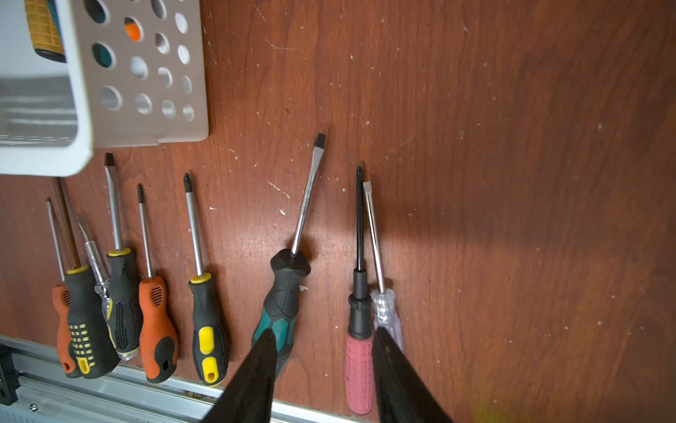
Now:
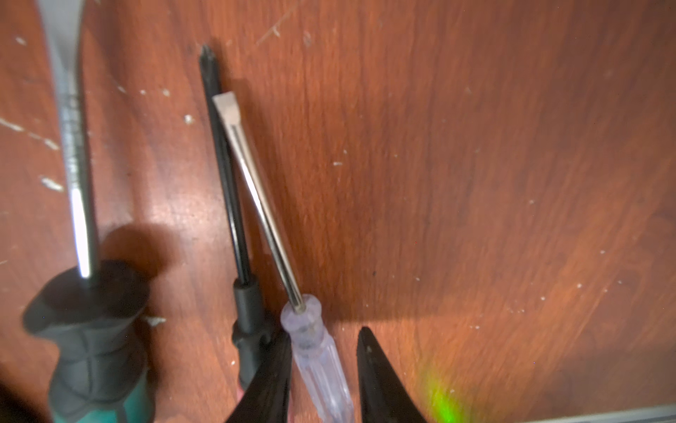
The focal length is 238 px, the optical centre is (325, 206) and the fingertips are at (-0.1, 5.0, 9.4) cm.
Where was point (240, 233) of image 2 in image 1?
[357, 244]
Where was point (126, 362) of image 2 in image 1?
[295, 301]
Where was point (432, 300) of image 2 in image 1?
[471, 310]
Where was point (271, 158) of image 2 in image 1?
[377, 209]
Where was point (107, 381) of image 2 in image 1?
[289, 306]
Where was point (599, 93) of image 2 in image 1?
[572, 188]
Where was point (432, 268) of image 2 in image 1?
[469, 285]
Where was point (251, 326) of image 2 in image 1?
[362, 296]
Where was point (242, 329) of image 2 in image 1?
[357, 297]
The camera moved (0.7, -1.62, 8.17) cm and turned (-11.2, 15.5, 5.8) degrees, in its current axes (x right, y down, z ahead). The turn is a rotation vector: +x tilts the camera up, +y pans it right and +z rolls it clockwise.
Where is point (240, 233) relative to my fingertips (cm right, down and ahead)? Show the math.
In image 1: (357, 244)
Lens distortion: small
Without the rotation = (357, 244) rotated by (11.2, -15.5, -5.8) degrees = (293, 197)
Shift in x = 293 − 240 = 53 px
Pixels from centre = 293 − 325 = -32 px
Depth = (focal length × move right − pixels from centre × move ahead) ÷ shift = (238 × 0.7 − (-32) × 8.17) ÷ 53 = (166.6 − (-261.44)) ÷ 53 = 428.04 ÷ 53 = 8.1 cm
Right of the camera = (x − centre x) × depth ÷ focal length = (240 − 325) × 8.1 ÷ 238 = -2.9 cm
Down from the camera = (y − centre y) × depth ÷ focal length = (233 − 206) × 8.1 ÷ 238 = 0.9 cm
From the fingertips = (right, down, depth) − fingertips = (-2.9, 0.9, 8.1) − (-0.1, 5.0, 9.4) = (-2.8, -4.1, -1.3) cm
Between the fingers? no
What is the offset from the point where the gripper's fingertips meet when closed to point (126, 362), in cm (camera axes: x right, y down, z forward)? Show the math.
In image 1: (295, 301)
Lens distortion: small
Without the rotation = (295, 301) rotated by (11.2, -15.5, -5.8) degrees = (237, 260)
Shift in x = 237 − 126 = 111 px
Pixels from centre = 237 − 325 = -88 px
Depth = (focal length × move right − pixels from centre × move ahead) ÷ shift = (238 × 0.7 − (-88) × 8.17) ÷ 111 = (166.6 − (-718.96)) ÷ 111 = 885.56 ÷ 111 = 8.0 cm
Right of the camera ≈ -6.7 cm
Down from the camera ≈ 4.9 cm
From the fingertips = (right, down, depth) − fingertips = (-6.7, 4.9, 8.0) − (-0.1, 5.0, 9.4) = (-6.6, -0.1, -1.4) cm
Between the fingers? no
